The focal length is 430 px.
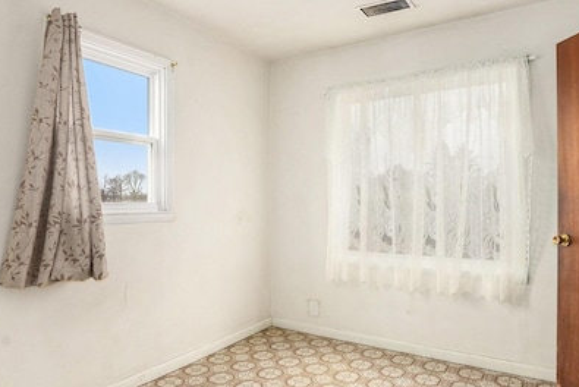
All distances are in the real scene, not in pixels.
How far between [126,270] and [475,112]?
2.45 m

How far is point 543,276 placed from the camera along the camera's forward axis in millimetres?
2689

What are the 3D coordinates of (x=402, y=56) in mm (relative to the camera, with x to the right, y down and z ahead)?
(842, -1016, 3250)

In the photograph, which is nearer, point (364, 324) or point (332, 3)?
point (332, 3)

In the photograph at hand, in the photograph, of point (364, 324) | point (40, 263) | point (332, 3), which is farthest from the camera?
point (364, 324)

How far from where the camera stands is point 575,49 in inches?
92.3

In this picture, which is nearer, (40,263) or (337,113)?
(40,263)

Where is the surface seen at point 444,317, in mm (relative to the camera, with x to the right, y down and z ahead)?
(1101, 880, 3028)

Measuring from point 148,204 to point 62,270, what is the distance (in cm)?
80

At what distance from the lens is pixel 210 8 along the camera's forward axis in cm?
285

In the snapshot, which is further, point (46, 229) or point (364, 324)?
point (364, 324)

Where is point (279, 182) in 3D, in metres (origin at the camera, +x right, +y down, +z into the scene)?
(-0.09, -0.09, 3.85)

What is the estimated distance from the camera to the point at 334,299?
11.6 ft

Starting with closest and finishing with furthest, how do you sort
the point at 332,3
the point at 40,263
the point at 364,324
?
1. the point at 40,263
2. the point at 332,3
3. the point at 364,324

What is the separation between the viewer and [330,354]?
317cm

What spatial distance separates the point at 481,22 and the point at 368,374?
247 cm

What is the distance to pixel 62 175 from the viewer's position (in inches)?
82.7

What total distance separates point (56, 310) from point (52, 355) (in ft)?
0.75

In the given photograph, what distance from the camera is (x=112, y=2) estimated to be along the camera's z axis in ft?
8.38

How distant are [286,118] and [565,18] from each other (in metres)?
2.10

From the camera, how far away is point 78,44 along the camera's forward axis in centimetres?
219

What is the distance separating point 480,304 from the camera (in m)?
2.90

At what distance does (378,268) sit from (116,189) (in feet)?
6.37
